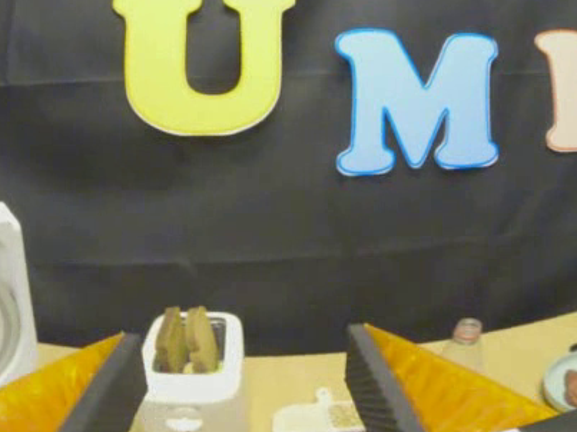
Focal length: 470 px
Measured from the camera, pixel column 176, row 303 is 95.3 centimetres away.
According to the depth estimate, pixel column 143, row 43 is 79.5 centimetres from the camera.
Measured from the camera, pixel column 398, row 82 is 87.4 centimetres away.
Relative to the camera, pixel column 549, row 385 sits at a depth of 66.0 centimetres.
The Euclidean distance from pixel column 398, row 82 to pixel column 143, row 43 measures 52.2 centimetres.
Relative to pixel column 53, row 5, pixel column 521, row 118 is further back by 17.4 centimetres.
